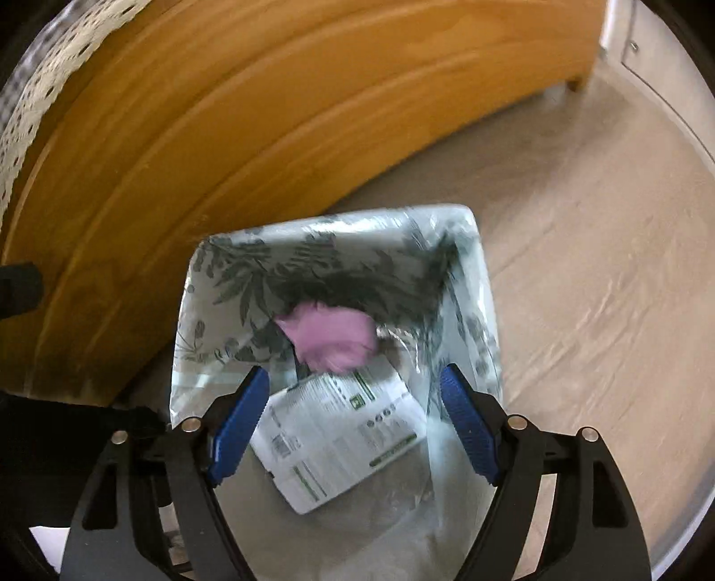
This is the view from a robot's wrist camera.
Q: If I'm looking through this camera, how far away is the white printed package at (340, 434)?
A: That's 21.8 cm.
Q: is the camera less than 10 cm away from the point at (187, 170)
Reply YES or NO.
A: NO
Q: camera to the point at (177, 205) distance pls
A: 19.3 cm.
